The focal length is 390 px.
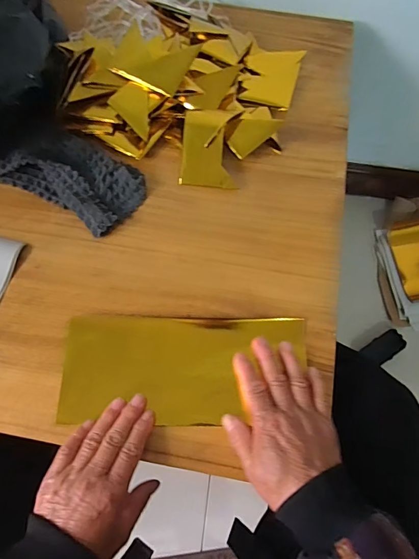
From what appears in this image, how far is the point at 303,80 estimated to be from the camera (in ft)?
1.771

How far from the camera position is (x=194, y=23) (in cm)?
49.8

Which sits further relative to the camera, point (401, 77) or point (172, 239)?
point (401, 77)

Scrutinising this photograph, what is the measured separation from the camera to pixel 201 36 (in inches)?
20.37

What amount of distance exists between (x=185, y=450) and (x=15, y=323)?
224 mm

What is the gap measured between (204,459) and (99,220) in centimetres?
27.9

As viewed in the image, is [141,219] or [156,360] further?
[141,219]

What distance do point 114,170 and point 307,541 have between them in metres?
0.426

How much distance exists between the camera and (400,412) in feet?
1.433

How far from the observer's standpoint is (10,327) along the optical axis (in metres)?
0.413

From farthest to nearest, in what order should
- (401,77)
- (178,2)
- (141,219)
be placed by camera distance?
(401,77), (178,2), (141,219)

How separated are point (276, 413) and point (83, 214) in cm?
30.3

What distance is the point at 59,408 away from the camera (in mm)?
378

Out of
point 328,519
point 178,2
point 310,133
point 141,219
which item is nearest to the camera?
point 328,519

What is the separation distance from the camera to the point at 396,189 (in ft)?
3.206

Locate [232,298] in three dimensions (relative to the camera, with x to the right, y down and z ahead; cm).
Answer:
(2.6, 2.1, 42.6)

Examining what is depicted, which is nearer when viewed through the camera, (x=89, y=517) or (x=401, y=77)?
(x=89, y=517)

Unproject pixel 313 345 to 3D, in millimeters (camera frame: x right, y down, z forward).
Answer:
(110, 70, 406)

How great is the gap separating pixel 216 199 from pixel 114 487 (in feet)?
1.064

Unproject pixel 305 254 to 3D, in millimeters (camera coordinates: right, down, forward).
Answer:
(111, -29, 447)

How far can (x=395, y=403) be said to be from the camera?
1.456ft

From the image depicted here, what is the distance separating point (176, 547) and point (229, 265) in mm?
595

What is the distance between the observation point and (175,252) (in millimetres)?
445
